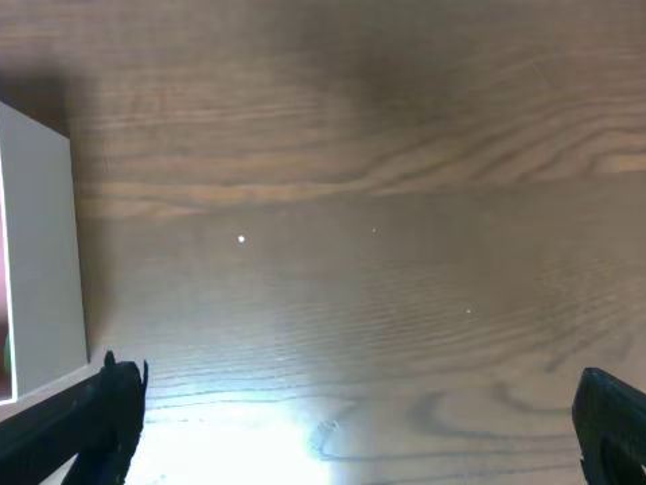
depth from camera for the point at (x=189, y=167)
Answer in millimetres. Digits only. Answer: 382
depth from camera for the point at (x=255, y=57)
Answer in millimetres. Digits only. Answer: 390
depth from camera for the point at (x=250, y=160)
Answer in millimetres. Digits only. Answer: 385
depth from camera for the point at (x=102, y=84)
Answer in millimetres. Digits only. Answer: 382
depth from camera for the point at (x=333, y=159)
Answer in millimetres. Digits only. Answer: 389
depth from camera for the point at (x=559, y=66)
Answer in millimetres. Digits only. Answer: 405
